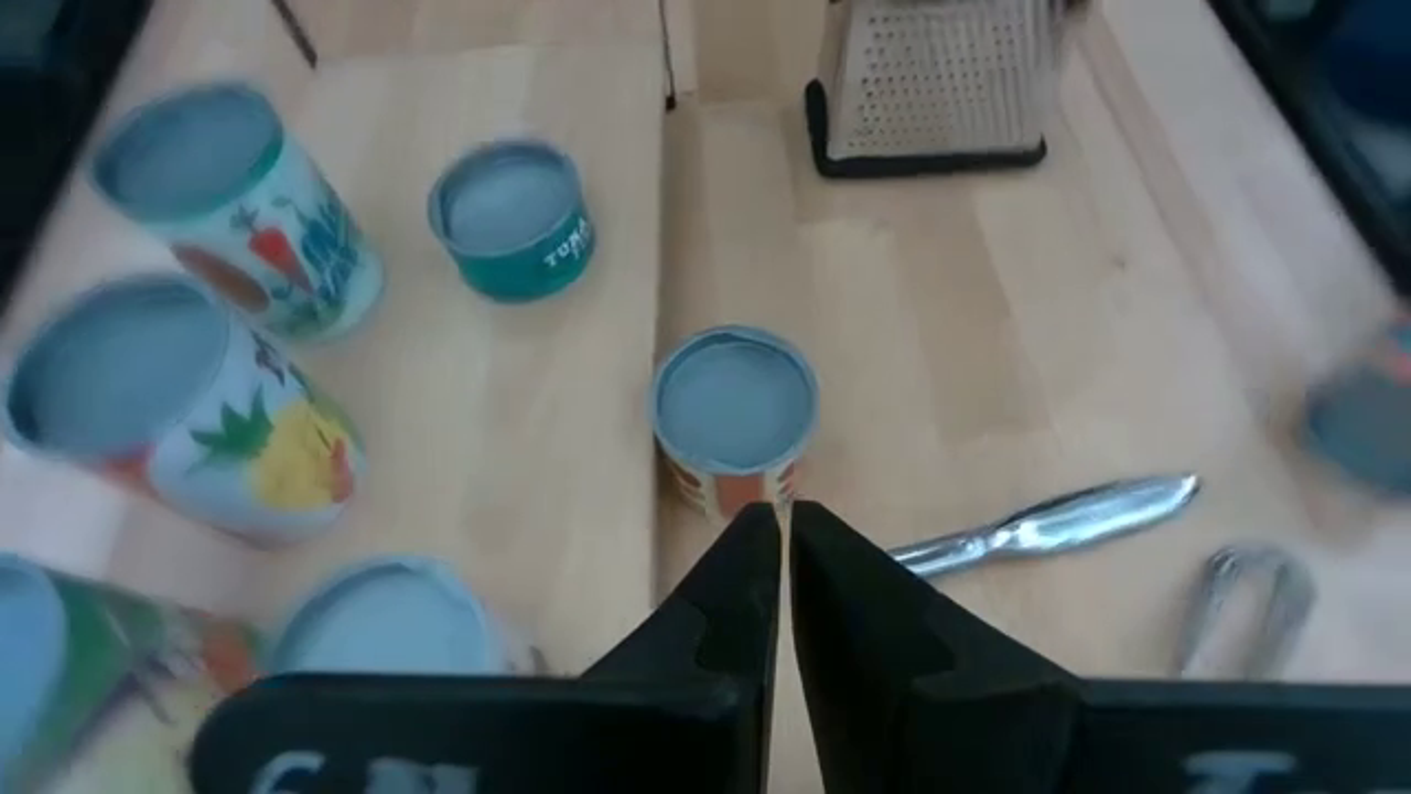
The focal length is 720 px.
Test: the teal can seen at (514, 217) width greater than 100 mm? No
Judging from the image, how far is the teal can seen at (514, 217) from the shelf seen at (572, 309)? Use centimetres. 4.5 cm
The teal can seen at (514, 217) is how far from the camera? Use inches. 11.8 in
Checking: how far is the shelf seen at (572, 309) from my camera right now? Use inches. 12.1 in
